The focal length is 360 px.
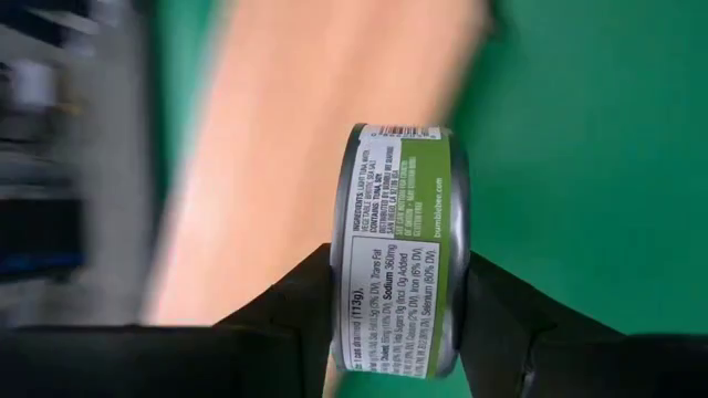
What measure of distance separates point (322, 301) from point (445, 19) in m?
0.17

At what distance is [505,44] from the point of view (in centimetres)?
21.5

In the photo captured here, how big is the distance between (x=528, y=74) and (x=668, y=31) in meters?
0.06

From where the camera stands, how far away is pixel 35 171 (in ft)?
7.61

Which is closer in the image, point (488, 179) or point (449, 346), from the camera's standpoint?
point (449, 346)

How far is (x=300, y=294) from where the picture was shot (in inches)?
2.88

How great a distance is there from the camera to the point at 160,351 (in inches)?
1.41

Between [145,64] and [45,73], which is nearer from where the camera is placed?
[145,64]

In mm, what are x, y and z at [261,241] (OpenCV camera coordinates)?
(-69, 29, 260)

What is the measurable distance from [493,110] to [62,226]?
260.4 centimetres

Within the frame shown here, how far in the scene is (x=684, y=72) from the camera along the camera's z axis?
0.17 m

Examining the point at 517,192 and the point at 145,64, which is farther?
the point at 145,64

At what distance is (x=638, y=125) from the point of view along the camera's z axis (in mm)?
182

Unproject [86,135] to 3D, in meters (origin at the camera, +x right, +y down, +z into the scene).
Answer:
(-1.614, -0.396, 2.115)

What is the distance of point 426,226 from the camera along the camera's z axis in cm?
8.6

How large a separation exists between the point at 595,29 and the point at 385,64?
11.5 centimetres

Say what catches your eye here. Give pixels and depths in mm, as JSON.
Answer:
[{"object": "green-labelled tin", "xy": [401, 254], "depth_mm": 85}]

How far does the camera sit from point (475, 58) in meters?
0.22
